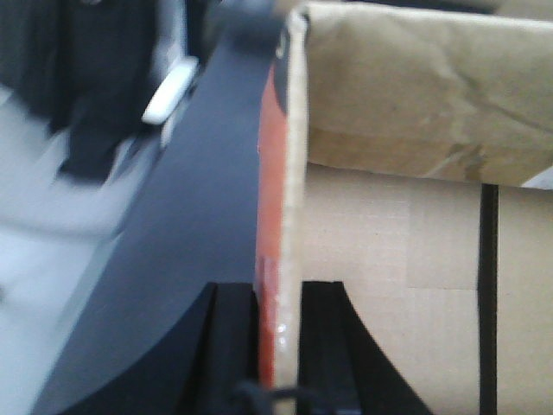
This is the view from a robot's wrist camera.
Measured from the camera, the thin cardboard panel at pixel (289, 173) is 96 mm away.
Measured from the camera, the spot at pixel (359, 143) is 205 mm away.
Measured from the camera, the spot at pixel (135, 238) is 572 mm away.
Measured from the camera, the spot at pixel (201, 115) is 725 mm away.
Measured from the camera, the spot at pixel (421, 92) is 159 mm away.
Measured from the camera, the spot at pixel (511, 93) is 157 mm away.
